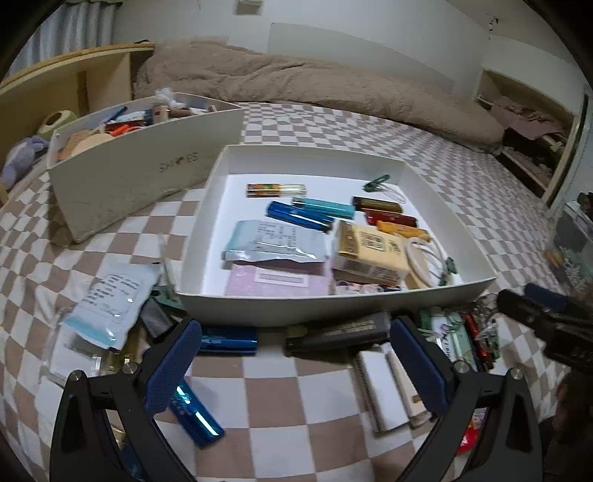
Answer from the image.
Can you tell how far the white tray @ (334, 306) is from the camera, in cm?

~15.3cm.

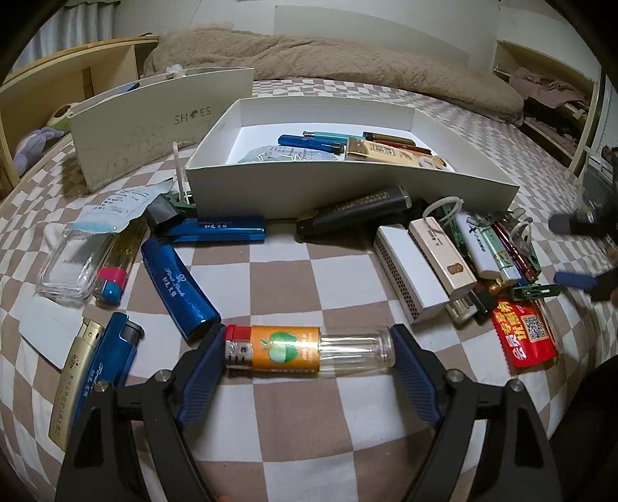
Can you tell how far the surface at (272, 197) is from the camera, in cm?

~15.9cm.

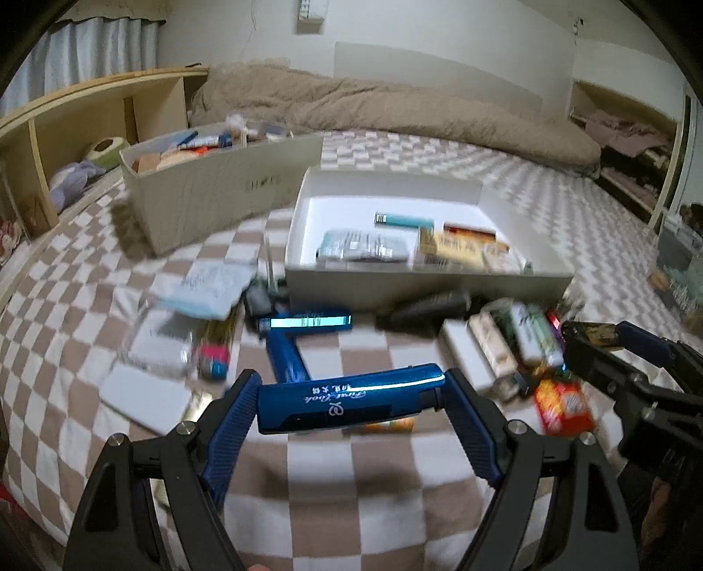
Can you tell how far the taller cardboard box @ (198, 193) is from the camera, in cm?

~28.5cm.

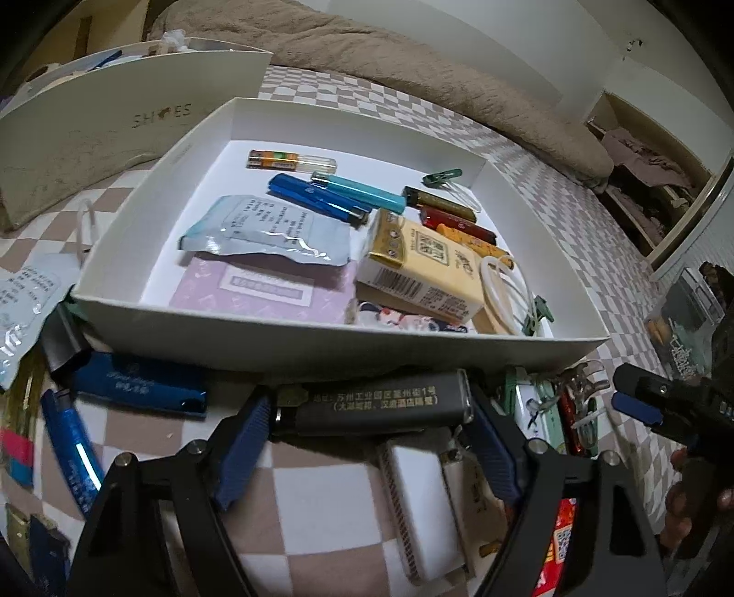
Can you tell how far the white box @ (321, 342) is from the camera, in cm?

~9.4cm.

